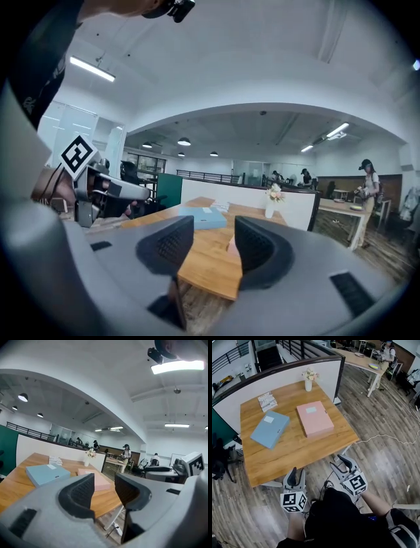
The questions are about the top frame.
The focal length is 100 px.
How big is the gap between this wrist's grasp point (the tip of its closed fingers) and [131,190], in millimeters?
131

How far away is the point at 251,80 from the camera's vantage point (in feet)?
4.097

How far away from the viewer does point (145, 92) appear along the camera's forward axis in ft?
7.603

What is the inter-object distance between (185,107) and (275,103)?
1.532 meters

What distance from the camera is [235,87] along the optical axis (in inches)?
52.86

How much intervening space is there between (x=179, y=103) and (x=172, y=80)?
101.5cm

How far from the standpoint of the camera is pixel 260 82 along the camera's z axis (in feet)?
3.917

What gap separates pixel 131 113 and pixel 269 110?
13.116 ft

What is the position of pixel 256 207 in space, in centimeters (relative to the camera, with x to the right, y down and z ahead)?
(49.5, 47.2, 104.7)

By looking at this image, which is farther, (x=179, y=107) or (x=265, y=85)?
(x=179, y=107)

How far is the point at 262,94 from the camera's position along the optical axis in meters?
1.173

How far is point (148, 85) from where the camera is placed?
208.3cm

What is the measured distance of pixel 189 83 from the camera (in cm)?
173.6

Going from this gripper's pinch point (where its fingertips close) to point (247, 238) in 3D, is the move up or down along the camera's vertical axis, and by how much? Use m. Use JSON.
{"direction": "down", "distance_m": 0.021}

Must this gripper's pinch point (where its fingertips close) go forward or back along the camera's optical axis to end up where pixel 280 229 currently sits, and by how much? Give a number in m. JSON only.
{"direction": "back", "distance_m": 0.039}

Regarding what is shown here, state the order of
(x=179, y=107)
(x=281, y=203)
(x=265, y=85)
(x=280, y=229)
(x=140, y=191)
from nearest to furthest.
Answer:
(x=280, y=229) → (x=140, y=191) → (x=281, y=203) → (x=265, y=85) → (x=179, y=107)

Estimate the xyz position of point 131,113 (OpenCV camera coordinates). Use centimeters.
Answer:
(-282.3, -184.2, 255.1)

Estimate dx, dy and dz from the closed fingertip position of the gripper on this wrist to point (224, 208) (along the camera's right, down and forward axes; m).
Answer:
(0.101, 0.336, 0.780)

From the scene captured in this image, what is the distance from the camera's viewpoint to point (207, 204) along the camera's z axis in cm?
104.3

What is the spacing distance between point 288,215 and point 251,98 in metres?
1.616

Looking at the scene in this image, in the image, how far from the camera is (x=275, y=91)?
109.9 centimetres

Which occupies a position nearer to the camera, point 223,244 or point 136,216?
point 223,244

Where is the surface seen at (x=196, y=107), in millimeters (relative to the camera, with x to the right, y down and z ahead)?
(-309, -1040, 1576)

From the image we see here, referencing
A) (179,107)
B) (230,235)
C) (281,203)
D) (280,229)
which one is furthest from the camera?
(179,107)

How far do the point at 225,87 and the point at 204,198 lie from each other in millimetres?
1796

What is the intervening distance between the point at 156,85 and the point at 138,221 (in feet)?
11.310
